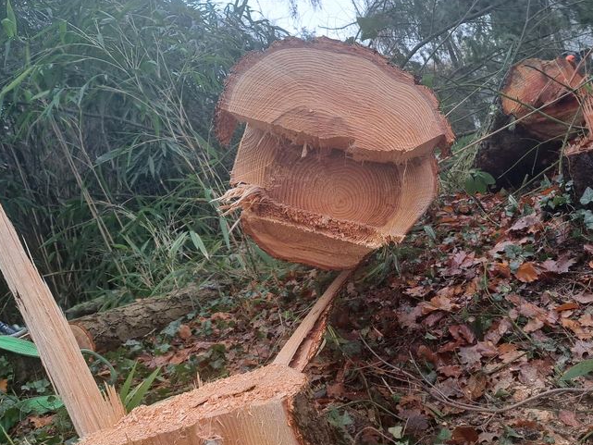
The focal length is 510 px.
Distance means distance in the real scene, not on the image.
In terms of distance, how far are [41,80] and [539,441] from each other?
2.95 meters

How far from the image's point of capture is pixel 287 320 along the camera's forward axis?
217 cm

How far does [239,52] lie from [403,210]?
7.19 ft

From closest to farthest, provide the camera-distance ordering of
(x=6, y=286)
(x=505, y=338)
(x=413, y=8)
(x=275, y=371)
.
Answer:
(x=275, y=371) → (x=505, y=338) → (x=6, y=286) → (x=413, y=8)

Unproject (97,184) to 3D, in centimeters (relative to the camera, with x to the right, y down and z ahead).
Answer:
(-124, -24, 331)

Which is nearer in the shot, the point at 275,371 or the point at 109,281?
the point at 275,371

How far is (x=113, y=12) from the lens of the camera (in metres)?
2.87

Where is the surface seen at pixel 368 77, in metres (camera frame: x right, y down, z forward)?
(0.25, -0.51, 1.77)

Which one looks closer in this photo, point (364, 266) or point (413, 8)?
point (364, 266)

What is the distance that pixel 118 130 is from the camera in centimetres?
322

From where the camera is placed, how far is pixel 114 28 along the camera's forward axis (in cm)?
280

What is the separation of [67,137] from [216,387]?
253 centimetres

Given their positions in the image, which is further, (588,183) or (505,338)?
(588,183)

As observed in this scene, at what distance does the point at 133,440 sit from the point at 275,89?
1121 millimetres

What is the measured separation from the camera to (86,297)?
318 cm

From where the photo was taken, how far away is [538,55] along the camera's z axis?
148 inches

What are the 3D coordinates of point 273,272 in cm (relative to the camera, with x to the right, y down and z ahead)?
(-11, 25, 261)

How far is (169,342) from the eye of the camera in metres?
2.37

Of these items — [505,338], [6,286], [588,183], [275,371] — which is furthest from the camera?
[6,286]

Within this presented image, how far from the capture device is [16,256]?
4.12ft

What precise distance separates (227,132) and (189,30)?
1859 mm

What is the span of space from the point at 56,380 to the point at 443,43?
368 cm

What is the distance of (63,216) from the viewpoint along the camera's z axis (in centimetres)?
307
